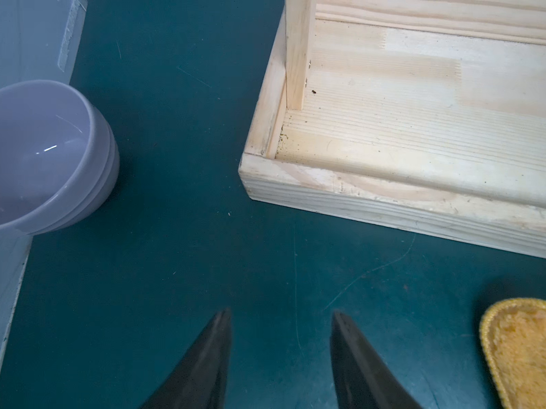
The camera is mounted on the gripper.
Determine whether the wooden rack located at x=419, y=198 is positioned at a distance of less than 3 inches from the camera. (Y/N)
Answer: N
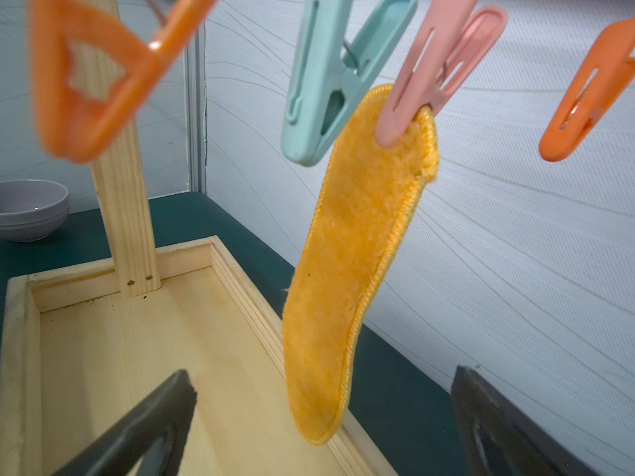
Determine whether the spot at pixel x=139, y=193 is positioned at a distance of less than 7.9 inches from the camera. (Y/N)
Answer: N
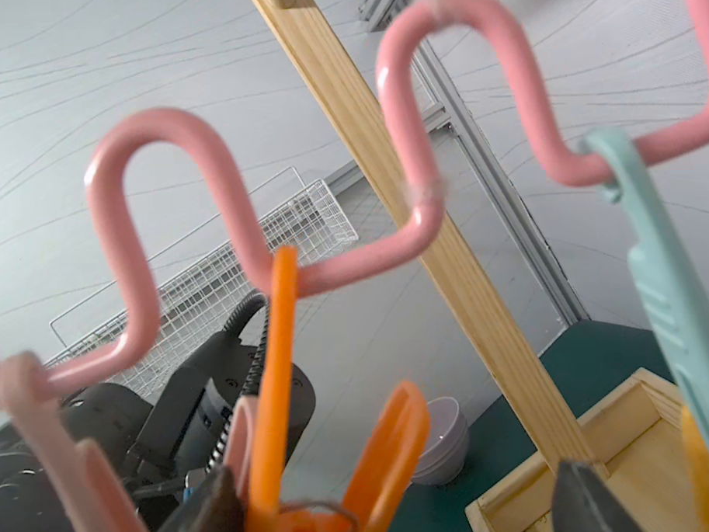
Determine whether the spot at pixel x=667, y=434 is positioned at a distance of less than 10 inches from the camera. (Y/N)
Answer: N
